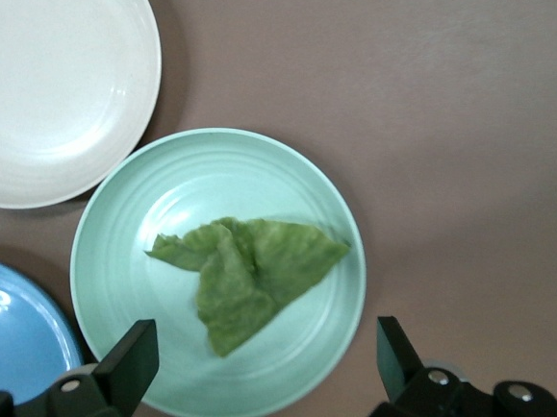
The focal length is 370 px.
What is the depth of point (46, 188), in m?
0.25
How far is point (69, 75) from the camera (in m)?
0.26
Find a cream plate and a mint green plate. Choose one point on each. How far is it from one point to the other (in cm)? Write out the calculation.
Cream plate: pixel (71, 41), depth ≈ 26.4 cm
Mint green plate: pixel (192, 177), depth ≈ 26.2 cm
Difference across the image ≈ 13.1 cm
Depth difference = 26.4 - 26.2 = 0.2 cm
Straight-line distance = sqrt(difference across the image^2 + depth difference^2) = sqrt(13.1^2 + 0.2^2) = 13.1 cm
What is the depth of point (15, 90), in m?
0.26
